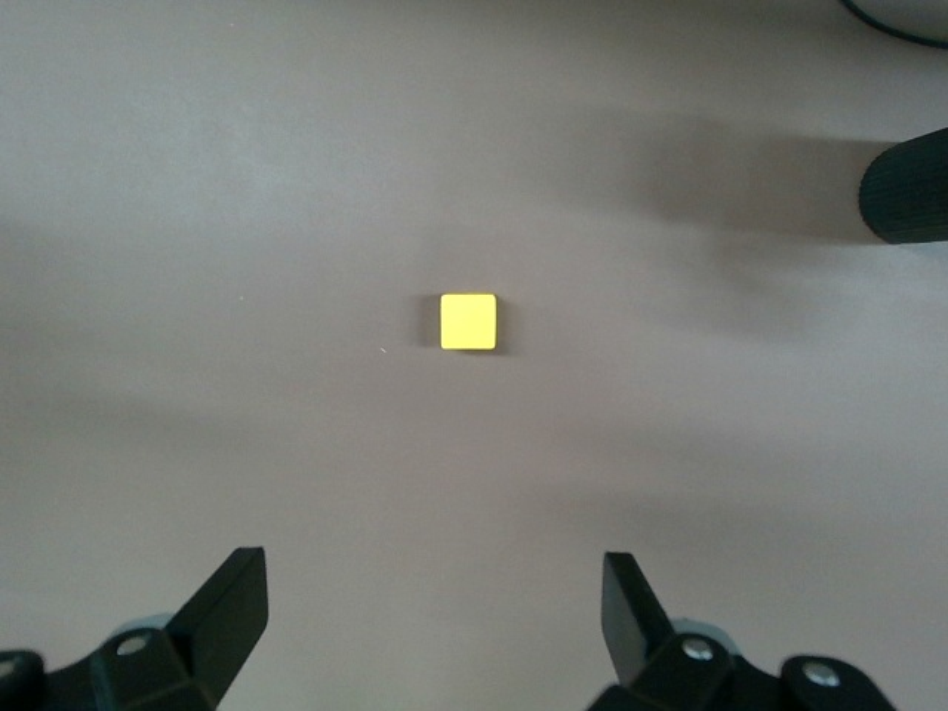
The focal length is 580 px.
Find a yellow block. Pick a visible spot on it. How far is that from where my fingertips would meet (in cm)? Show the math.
Where the fingertips would meet: at (440, 566), depth ≈ 16.4 cm
Yellow block: at (468, 314), depth ≈ 51.4 cm
Forward = object depth - fingertip depth = 51.4 - 16.4 = 35.0 cm
Right of the fingertips ≈ 0.3 cm
Down from the fingertips ≈ -9.8 cm
Distance = √(forward² + right² + down²) = √(35.0² + 0.3² + (-9.8)²) = 36.3 cm
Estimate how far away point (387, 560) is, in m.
0.605
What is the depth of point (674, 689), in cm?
9.5
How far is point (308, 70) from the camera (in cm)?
53.8
